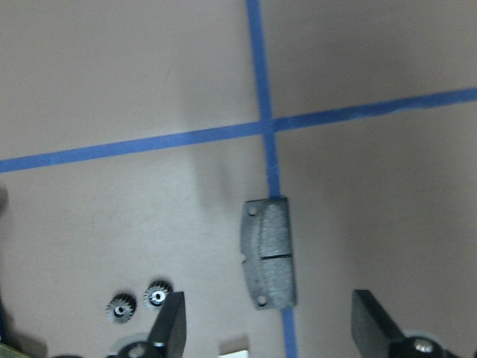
Prompt: where's the gear at (121, 307) from the tool tip, lateral vertical and depth
Response: 0.108 m left, then 0.057 m down, then 0.109 m forward.

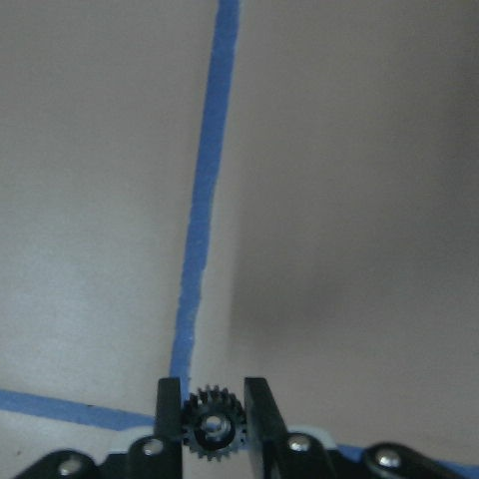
Prompt: where's the gear at (214, 423) from the tool tip, lateral vertical and depth
Response: 0.000 m right, then 0.002 m down, then 0.008 m back.

